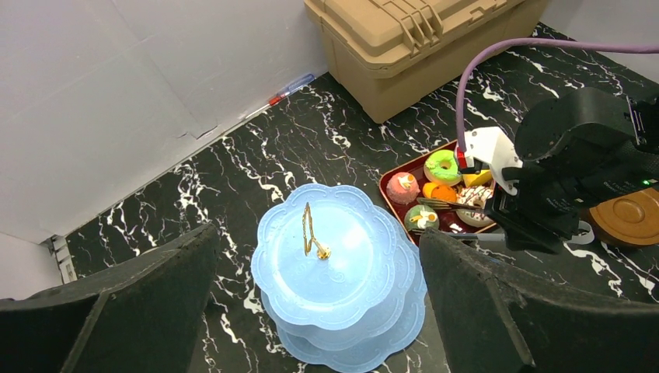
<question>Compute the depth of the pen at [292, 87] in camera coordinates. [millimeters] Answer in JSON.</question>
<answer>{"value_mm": 767}</answer>
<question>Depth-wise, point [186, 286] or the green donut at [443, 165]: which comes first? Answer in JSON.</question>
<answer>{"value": "point [186, 286]"}</answer>
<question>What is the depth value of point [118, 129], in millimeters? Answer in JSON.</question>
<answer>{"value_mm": 617}</answer>
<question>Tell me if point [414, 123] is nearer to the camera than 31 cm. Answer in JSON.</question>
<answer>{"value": false}</answer>
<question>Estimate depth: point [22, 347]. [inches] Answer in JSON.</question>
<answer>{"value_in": 2.1}</answer>
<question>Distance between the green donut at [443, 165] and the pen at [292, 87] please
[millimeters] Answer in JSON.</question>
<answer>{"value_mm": 383}</answer>
